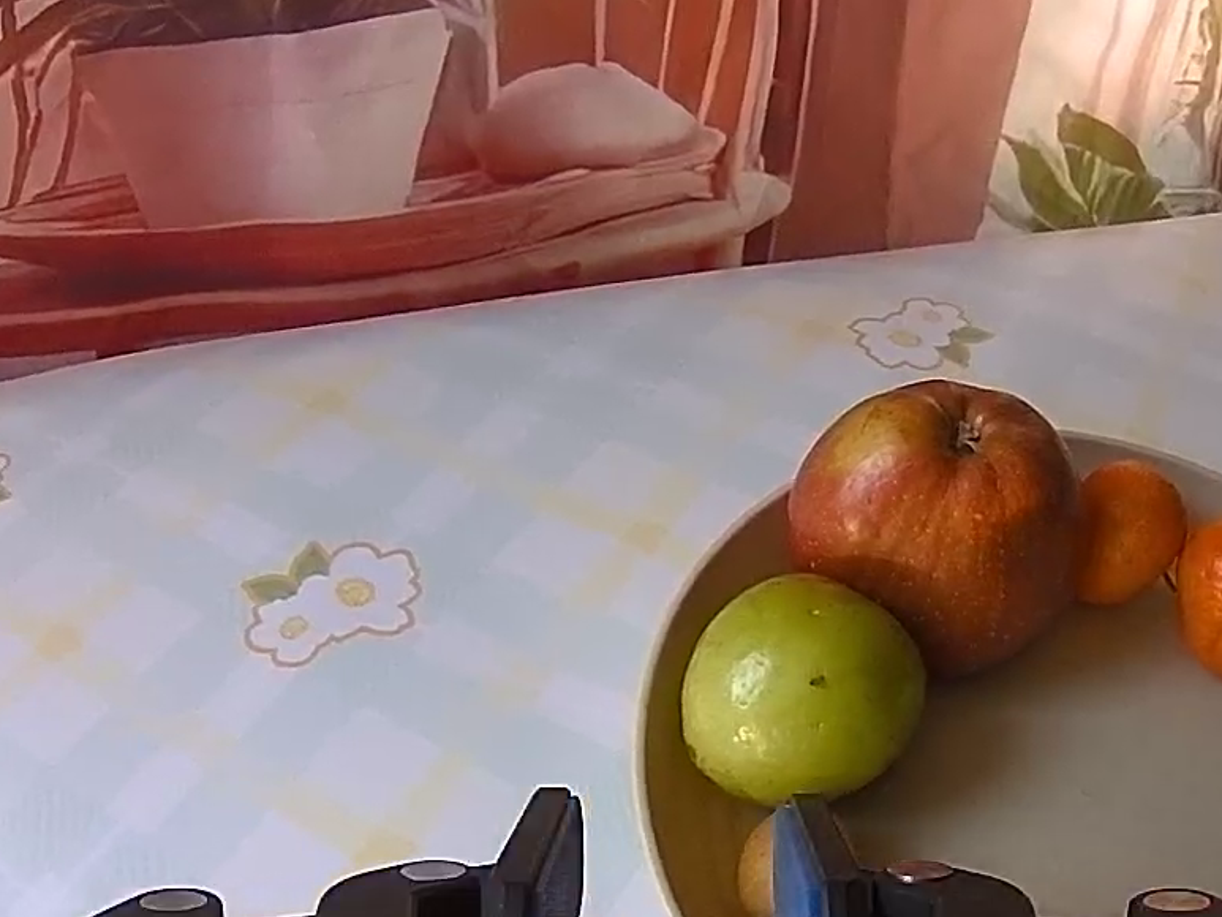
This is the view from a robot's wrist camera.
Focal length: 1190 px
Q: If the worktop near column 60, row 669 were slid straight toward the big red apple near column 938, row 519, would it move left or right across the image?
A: Right.
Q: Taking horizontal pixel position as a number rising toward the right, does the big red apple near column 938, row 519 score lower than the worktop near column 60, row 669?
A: No.
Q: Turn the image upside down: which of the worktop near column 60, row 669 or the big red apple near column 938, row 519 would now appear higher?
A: The worktop.
